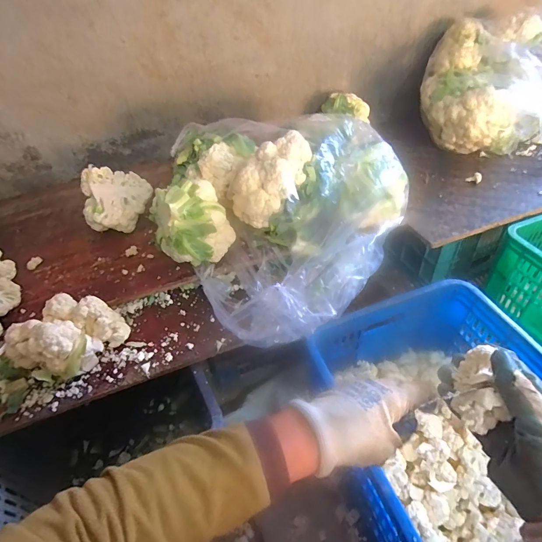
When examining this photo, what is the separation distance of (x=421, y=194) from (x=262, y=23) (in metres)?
0.656

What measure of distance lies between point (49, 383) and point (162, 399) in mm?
318

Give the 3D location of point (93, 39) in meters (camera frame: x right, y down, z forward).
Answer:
(-0.435, -0.567, 0.827)

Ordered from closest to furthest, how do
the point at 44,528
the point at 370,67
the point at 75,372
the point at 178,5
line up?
the point at 44,528 < the point at 75,372 < the point at 178,5 < the point at 370,67

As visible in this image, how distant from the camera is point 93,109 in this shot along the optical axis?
96.6cm

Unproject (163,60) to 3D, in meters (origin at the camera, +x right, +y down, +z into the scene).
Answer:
(-0.298, -0.583, 0.937)

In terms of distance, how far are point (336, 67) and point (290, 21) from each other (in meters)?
0.224

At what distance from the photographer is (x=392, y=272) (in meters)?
1.043

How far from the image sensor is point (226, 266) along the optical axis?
2.206ft

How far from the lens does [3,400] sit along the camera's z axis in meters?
0.531

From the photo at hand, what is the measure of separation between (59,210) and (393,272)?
0.969m

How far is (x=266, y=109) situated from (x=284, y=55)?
0.172 meters

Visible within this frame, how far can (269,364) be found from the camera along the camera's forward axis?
82.6 centimetres

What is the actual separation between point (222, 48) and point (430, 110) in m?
0.638

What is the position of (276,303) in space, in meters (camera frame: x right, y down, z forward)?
(0.009, 0.054, 0.568)

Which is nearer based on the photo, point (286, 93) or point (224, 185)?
point (224, 185)

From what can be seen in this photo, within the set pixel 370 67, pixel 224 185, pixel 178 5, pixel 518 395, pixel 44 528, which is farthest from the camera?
pixel 370 67

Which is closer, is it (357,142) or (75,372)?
(75,372)

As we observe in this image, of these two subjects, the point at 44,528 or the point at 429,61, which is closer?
the point at 44,528

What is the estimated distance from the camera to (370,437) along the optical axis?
0.997 ft

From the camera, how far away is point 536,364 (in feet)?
1.820

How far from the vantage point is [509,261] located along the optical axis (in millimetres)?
766

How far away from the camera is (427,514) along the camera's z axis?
532 millimetres
